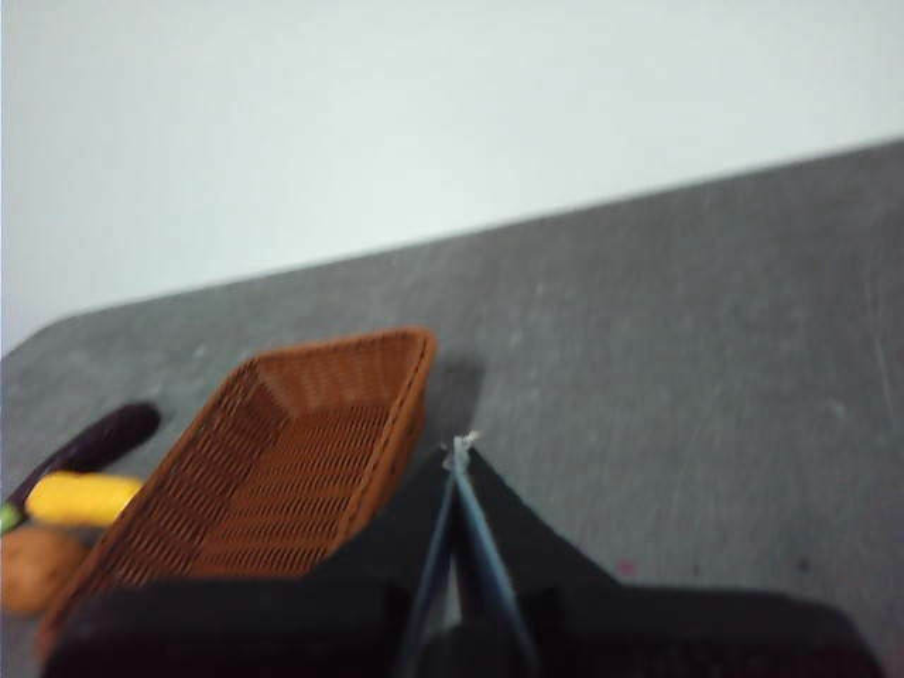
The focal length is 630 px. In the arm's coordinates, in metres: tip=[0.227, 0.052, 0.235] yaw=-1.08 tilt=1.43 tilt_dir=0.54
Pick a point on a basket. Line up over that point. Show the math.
Basket: at (270, 468)
Going straight down, the gripper lands: below the image
Offset right in the image ≈ -0.219 m
Offset up in the image ≈ 0.287 m
Image right, in the arm's axes = (cos(yaw), sin(yaw)) = (cos(-1.08), sin(-1.08)) = (0.471, -0.882)
Image up, in the arm's axes = (-sin(yaw), cos(yaw)) = (0.882, 0.471)
Move = offset right × image right + offset up × image up = -0.219 × (0.471, -0.882) + 0.287 × (0.882, 0.471) = (0.150, 0.328) m
Goal = tip + move = (0.227, 0.052) + (0.150, 0.328) = (0.377, 0.380) m
Distance to move = √(0.150² + 0.328²) = 0.361 m
Lined up to begin with (within 0.02 m)? 0.361 ≥ 0.02, so no
